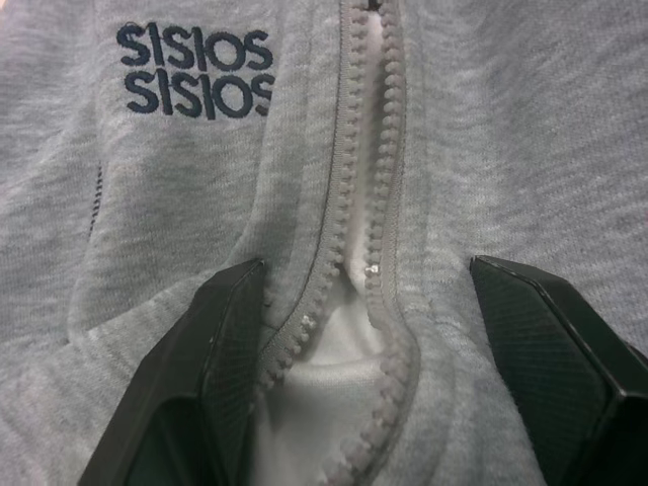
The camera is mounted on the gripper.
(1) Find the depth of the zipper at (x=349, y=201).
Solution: 0.097 metres
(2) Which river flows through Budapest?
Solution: The Danube flows through Budapest.
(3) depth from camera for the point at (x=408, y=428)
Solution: 0.065 metres
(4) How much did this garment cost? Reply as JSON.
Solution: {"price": null, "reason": "The photo does not show what the garment cost."}
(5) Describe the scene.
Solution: A grey fabric garment with a partly open front fills the view, with lighter material visible in the gap. Dark embroidered lettering sits at the upper left. Two black gripper fingers reach in from the lower left and right, touching the fabric.
